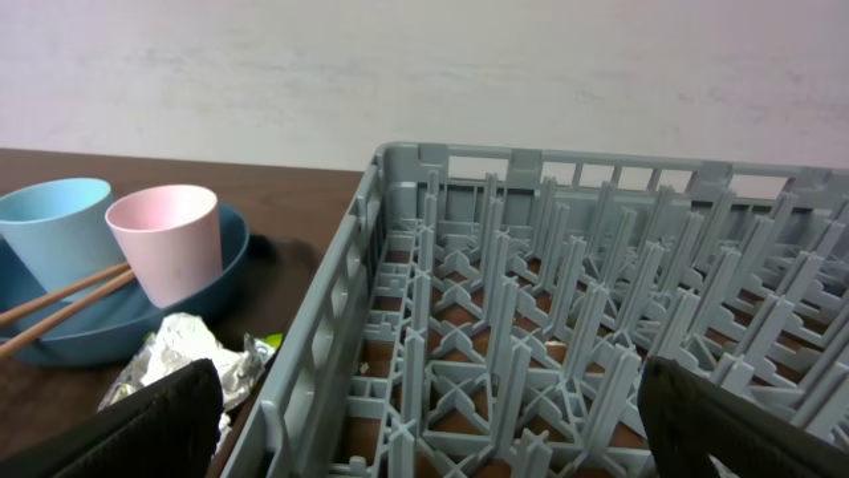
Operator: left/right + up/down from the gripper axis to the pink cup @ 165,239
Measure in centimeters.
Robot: Move the gripper 17.8 cm left and 5.4 cm down.
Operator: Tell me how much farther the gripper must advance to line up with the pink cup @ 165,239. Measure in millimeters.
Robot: Approx. 196 mm.
